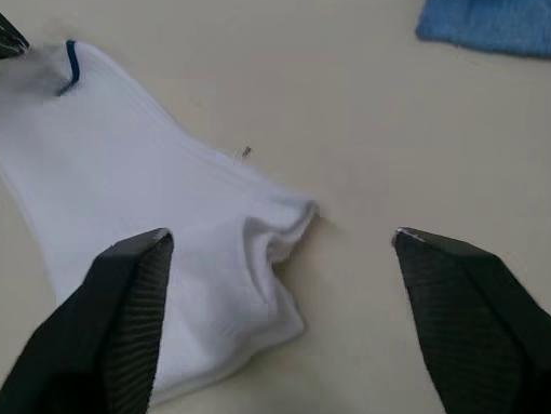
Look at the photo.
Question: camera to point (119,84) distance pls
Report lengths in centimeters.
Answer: 22.1

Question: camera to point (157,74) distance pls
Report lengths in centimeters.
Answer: 22.2

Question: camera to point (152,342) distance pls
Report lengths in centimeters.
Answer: 8.1

